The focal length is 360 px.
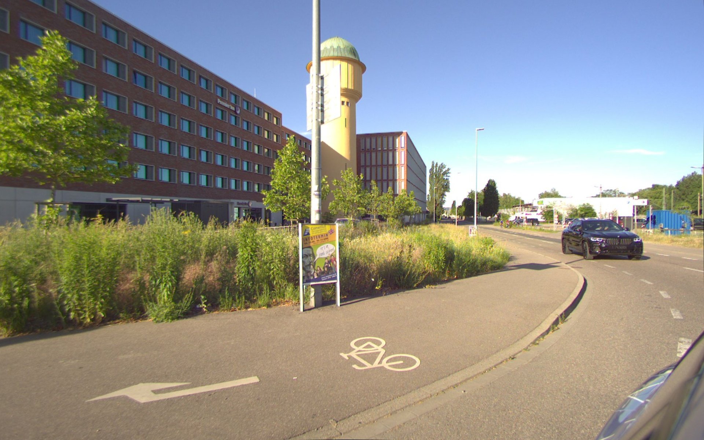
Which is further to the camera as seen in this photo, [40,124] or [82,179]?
[82,179]

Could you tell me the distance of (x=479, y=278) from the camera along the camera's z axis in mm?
8503

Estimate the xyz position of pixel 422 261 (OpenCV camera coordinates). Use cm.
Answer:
(183, 106, 882)

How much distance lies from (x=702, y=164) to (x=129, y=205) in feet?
229

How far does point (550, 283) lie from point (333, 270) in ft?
16.2

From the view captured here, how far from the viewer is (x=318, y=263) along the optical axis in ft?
18.4

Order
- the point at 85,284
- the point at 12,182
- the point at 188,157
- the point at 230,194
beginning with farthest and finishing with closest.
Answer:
1. the point at 230,194
2. the point at 188,157
3. the point at 12,182
4. the point at 85,284

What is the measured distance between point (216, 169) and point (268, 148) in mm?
15572

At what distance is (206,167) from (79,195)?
17092 mm

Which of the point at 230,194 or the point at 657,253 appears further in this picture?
the point at 230,194

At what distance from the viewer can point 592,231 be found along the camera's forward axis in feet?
51.1

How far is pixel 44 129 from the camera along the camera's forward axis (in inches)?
397

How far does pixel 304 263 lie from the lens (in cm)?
545

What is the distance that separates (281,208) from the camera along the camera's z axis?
60.6 feet

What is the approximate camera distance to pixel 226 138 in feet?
167

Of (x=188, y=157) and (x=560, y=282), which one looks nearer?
(x=560, y=282)

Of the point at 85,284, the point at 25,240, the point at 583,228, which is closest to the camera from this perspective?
the point at 85,284

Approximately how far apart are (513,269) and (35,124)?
13.0 meters

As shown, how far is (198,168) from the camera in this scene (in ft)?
149

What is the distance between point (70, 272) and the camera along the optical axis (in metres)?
4.37

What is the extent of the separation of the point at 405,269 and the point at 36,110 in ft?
36.3

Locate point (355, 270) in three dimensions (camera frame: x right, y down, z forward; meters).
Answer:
(0.16, 1.04, 7.15)

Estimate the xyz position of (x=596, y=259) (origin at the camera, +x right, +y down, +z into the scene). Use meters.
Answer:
(10.25, 1.72, 14.99)
